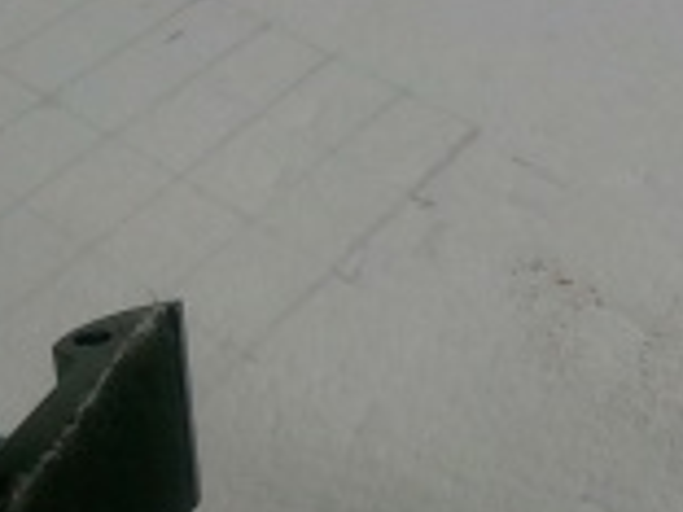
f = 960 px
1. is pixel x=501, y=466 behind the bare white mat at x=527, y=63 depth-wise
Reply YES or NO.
NO
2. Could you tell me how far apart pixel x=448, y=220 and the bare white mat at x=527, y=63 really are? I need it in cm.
From pixel x=448, y=220 to the bare white mat at x=527, y=63 it is 5.1 cm.
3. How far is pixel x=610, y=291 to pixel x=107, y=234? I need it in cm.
Measured point to point, pixel x=610, y=291 and pixel x=107, y=234 are 9.4 cm apart.
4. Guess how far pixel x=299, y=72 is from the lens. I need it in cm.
The camera sees pixel x=299, y=72 at a depth of 21.3 cm.
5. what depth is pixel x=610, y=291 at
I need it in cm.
Measured from the camera, pixel x=610, y=291 is 17.0 cm away.
